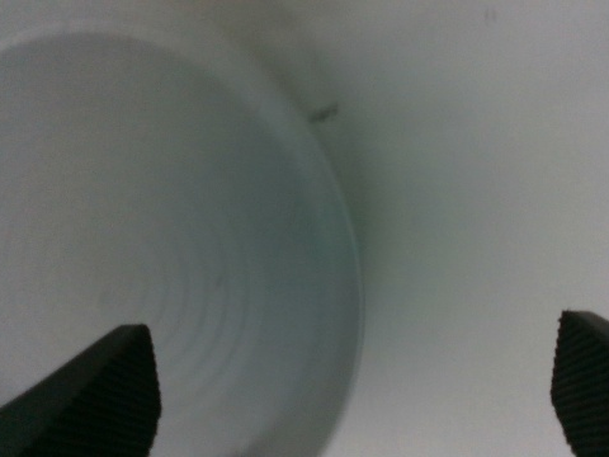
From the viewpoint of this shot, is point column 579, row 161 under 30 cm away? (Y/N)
Y
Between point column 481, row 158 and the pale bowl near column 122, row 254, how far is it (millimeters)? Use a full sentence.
A straight line from the pale bowl near column 122, row 254 to point column 481, row 158 would be 122 mm long.
